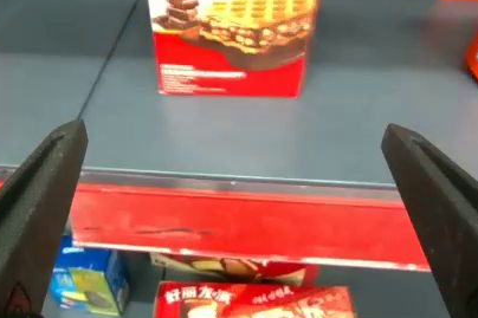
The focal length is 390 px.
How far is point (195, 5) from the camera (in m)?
0.216
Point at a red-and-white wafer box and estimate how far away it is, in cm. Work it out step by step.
Pixel: (233, 10)
Opposite edges: (150, 15), (315, 15)
Size in the image = 315 - 150 = 165 px
Physical size ~ 9.3 cm
Distance from the camera = focal length * physical size / size in the image = 390 * 9.3 / 165 = 22.0 cm
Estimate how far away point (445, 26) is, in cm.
32.7
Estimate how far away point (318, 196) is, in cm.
21.1
